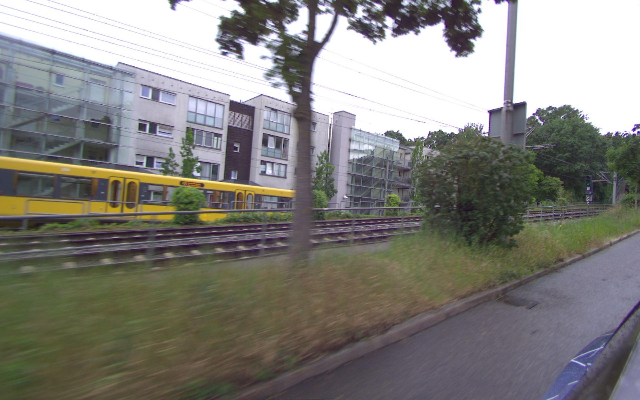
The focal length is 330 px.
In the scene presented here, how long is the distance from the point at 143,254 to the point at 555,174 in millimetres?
79300

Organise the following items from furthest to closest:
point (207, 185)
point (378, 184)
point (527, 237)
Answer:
point (378, 184) → point (207, 185) → point (527, 237)

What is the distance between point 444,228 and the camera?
6724mm

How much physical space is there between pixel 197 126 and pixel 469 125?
64.8 metres

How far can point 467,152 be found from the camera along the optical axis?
21.0 ft

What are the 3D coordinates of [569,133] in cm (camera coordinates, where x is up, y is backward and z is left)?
(1079, -5920, -4545)

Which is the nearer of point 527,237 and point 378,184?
point 527,237

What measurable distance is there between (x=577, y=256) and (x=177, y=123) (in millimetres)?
28275

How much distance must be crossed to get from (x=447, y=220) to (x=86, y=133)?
29368 millimetres

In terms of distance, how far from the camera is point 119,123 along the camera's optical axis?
83.1ft

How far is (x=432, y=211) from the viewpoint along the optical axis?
24.7ft

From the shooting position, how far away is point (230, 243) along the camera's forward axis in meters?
9.41

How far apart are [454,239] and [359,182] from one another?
4133 centimetres

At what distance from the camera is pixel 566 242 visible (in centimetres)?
817

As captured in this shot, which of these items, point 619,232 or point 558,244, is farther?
point 619,232

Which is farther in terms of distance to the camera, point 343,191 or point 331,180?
point 343,191

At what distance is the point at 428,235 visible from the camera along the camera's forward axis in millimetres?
6371

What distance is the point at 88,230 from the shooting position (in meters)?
11.1

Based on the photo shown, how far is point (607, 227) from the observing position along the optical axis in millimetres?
11555

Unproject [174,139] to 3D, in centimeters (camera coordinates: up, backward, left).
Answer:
(469, -2830, 1206)

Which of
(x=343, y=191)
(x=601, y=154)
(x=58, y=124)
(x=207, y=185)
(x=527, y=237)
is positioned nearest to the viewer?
(x=527, y=237)

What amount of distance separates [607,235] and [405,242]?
9499 mm

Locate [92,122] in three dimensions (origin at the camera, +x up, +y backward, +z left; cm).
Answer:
(575, -2700, 1823)
